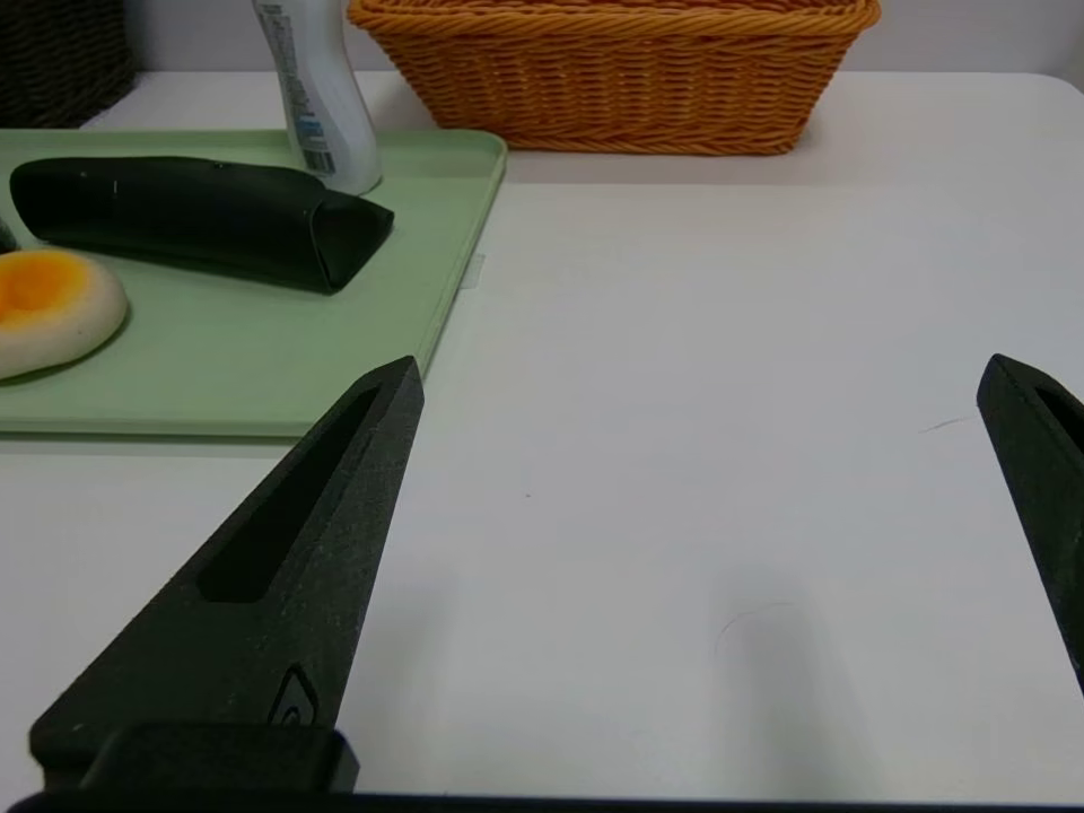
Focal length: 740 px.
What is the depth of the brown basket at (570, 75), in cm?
41.9
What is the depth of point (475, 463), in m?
0.254
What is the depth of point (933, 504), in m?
0.239
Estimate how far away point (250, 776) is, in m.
0.054
